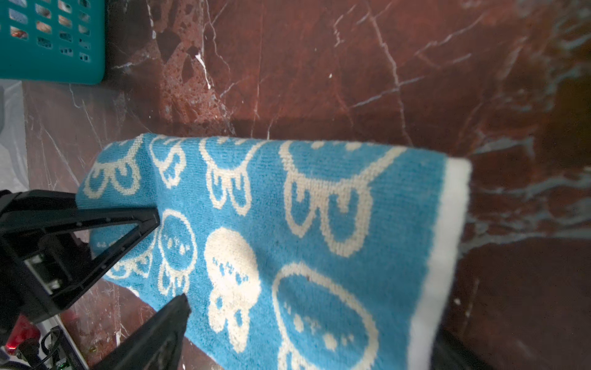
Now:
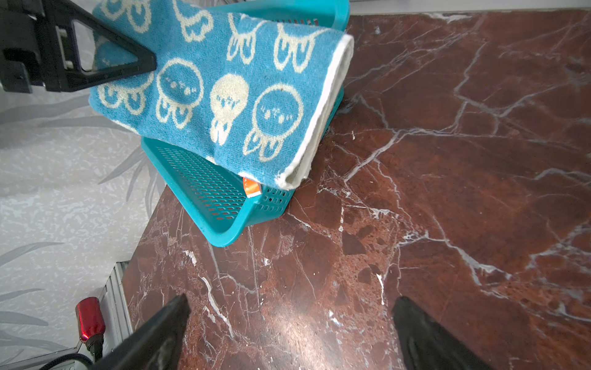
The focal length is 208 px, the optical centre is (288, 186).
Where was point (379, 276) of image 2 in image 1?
[198, 56]
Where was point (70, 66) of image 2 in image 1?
moved
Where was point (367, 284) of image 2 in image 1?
[191, 78]
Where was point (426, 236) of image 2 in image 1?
out of view
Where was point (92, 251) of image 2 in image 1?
out of view
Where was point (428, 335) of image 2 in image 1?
on the gripper
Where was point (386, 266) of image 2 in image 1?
[201, 36]
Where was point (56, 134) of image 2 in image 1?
out of view
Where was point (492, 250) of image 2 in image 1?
out of view
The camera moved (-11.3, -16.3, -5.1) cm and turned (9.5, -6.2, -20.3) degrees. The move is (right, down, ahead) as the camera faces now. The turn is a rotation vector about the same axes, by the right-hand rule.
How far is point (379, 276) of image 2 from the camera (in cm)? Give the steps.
Match in image 1: (198, 56)
Lens distortion: small, but non-square pixels can throw off triangulation
Estimated depth ~ 21.7 cm
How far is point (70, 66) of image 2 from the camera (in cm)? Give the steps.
Match in image 1: it moved, so can't triangulate
Estimated depth ~ 17.4 cm
